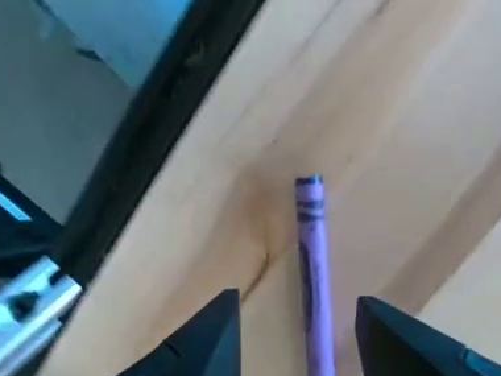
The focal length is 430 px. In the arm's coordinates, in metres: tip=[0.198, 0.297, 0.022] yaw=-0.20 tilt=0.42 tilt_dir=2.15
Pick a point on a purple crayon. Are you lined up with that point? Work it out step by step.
Purple crayon: pixel (313, 317)
Going straight down, the gripper lands at: (327, 292)
Error right in the image ≈ -0.004 m
Error up in the image ≈ -0.008 m
Image right, in the arm's axes = (cos(yaw), sin(yaw)) = (cos(-0.20), sin(-0.20)) = (0.980, -0.199)
Image up, in the arm's axes = (-sin(yaw), cos(yaw)) = (0.199, 0.980)
Move = error right × image right + error up × image up = -0.004 × (0.980, -0.199) + (-0.008) × (0.199, 0.980) = (-0.006, -0.007) m
Goal = tip + move = (0.198, 0.297) + (-0.006, -0.007) = (0.192, 0.290) m
Length of the move = √((-0.006)² + (-0.007)²) = 0.009 m
Lined up (within 0.02 m)? 0.009 < 0.02, so yes
